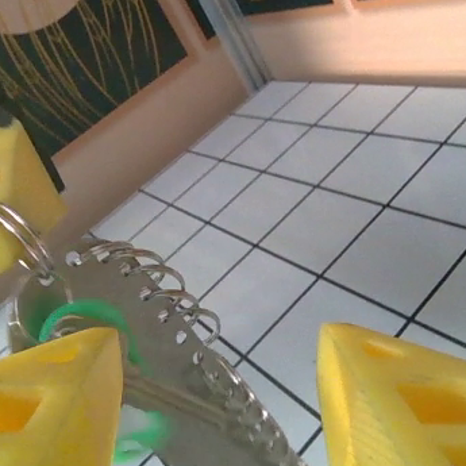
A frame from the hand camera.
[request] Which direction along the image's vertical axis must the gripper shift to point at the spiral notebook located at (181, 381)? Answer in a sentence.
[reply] In my own camera frame, to point at the spiral notebook located at (181, 381) I have to go down.
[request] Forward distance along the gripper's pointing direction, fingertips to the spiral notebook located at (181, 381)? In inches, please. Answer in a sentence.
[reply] The spiral notebook located at (181, 381) lies ahead of the gripper tips, along the gripper axis, by 1.5 inches.
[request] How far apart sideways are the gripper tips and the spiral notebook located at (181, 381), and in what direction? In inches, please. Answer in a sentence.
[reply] The side offset from the fingertips to the spiral notebook located at (181, 381) works out to 0.4 inches to the left.
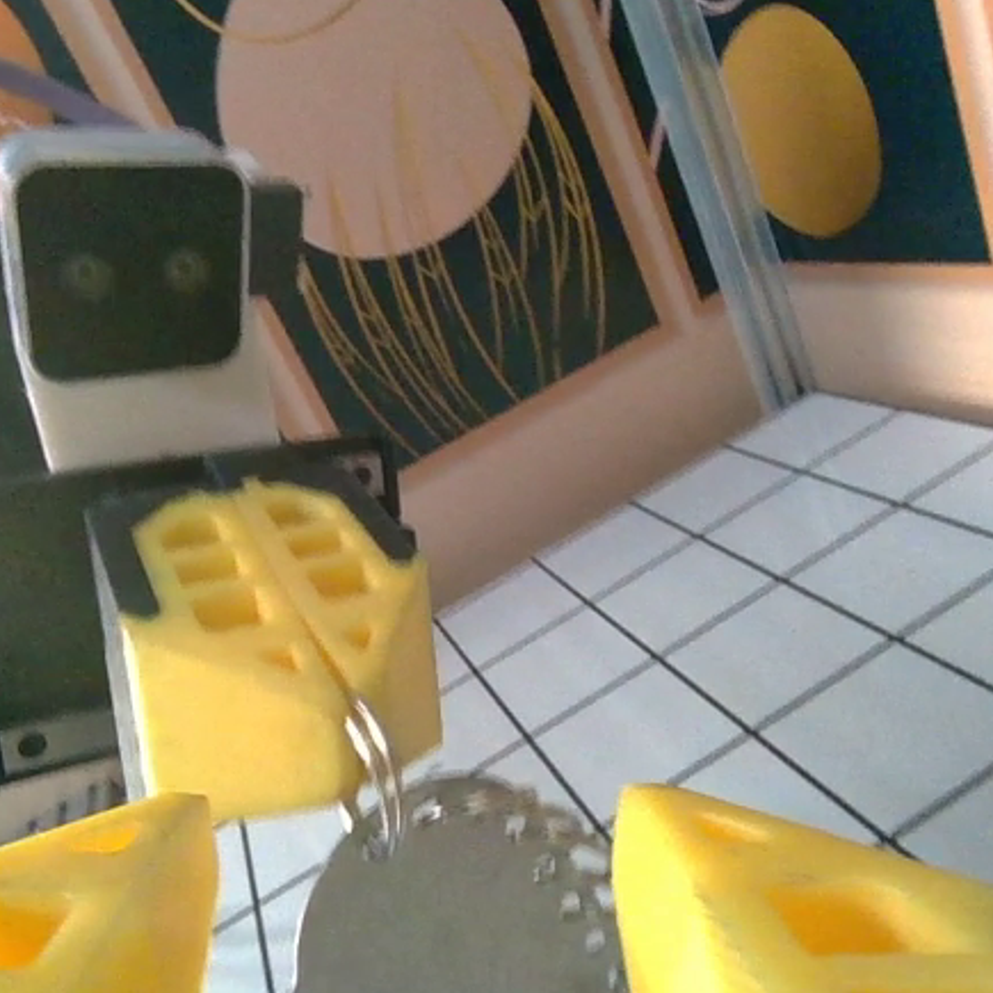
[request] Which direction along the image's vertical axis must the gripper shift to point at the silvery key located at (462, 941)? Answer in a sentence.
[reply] In my own camera frame, to point at the silvery key located at (462, 941) I have to go down.
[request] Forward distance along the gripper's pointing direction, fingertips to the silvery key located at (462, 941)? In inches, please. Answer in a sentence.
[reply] The silvery key located at (462, 941) lies ahead of the gripper tips, along the gripper axis, by 0.4 inches.
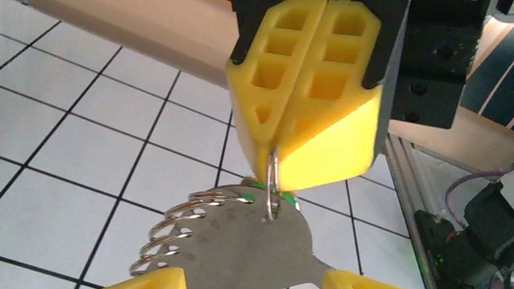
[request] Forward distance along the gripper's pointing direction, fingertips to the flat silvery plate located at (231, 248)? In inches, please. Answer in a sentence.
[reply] The flat silvery plate located at (231, 248) lies ahead of the gripper tips, along the gripper axis, by 1.0 inches.
